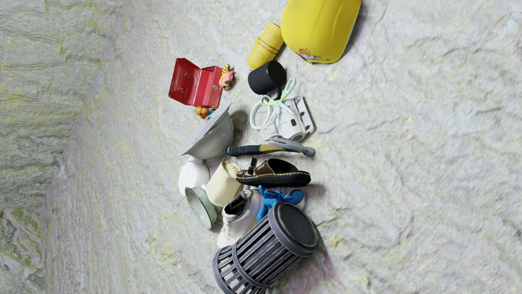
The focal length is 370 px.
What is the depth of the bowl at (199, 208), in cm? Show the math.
Opposite edges: (185, 187), (212, 227)
Actual size ≈ 15.4 cm
Apparent size = √((212 − 185)² + (227 − 187)²) = 48 px
Distance from the camera = focal length × actual size / apparent size = 370 × 15.4 / 48 = 118.7 cm
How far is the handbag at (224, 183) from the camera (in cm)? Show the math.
Opposite edges: (238, 165), (212, 203)
Actual size ≈ 14.4 cm
Apparent size = √((238 − 212)² + (203 − 165)²) = 46 px
Distance from the camera = focal length × actual size / apparent size = 370 × 14.4 / 46 = 115.8 cm
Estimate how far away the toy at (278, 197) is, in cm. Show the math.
Opposite edges: (260, 192), (304, 192)
Actual size ≈ 11.5 cm
Apparent size = 304 − 260 = 44 px
Distance from the camera = focal length × actual size / apparent size = 370 × 11.5 / 44 = 96.7 cm
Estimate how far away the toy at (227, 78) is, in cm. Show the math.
Opposite edges: (229, 64), (223, 89)
Actual size ≈ 9.3 cm
Apparent size = √((229 − 223)² + (89 − 64)²) = 26 px
Distance from the camera = focal length × actual size / apparent size = 370 × 9.3 / 26 = 132.3 cm
